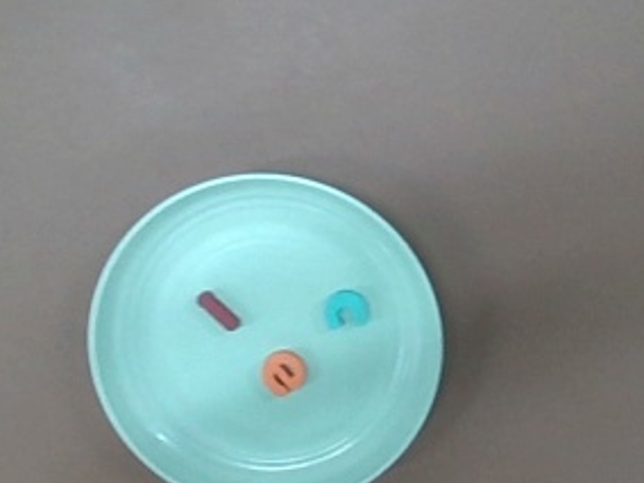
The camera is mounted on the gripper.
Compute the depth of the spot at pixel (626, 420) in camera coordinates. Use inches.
20.4 inches
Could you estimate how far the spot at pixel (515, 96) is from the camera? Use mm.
491 millimeters
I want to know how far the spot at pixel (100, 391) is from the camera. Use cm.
48.9 centimeters
